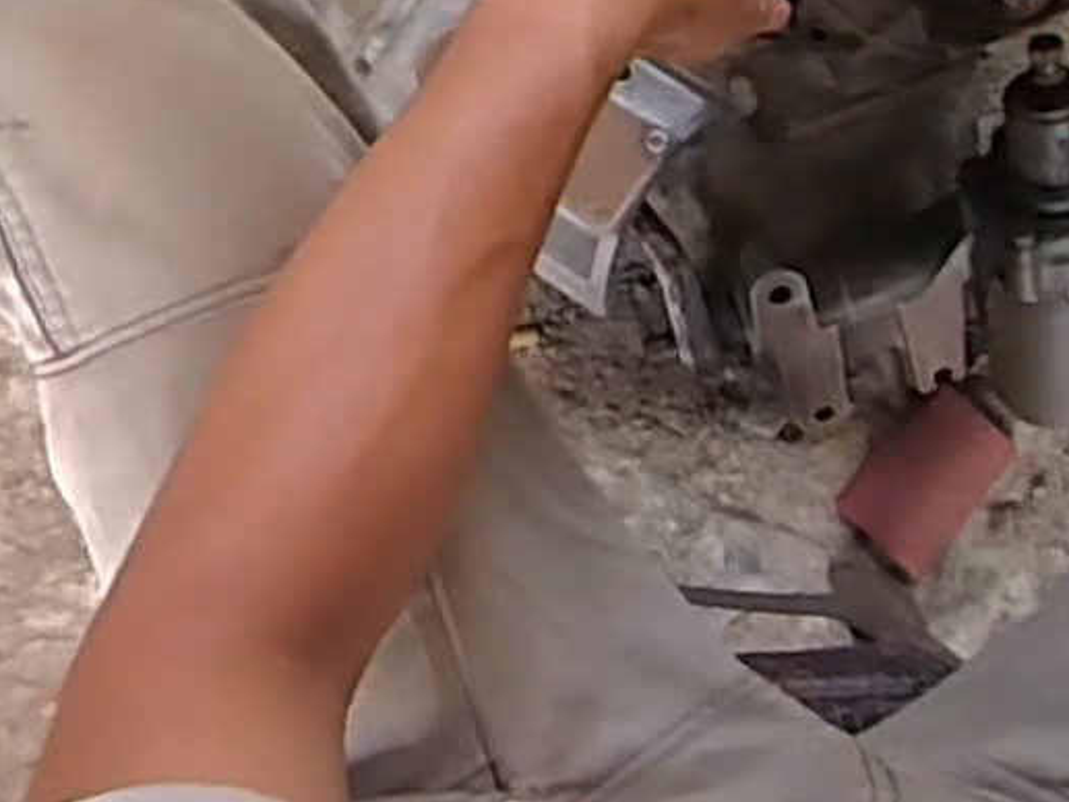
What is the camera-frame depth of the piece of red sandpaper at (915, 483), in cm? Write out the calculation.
Opposite edges: (985, 396), (872, 552)
True size across the line of sight ~ 11.6 cm
Size in pixels = sqrt((985 - 872)**2 + (552 - 396)**2) = 193 px
Focal length ~ 1510 px
Distance from the camera = focal length * true size / size in pixels = 1510 * 11.6 / 193 = 90.8 cm
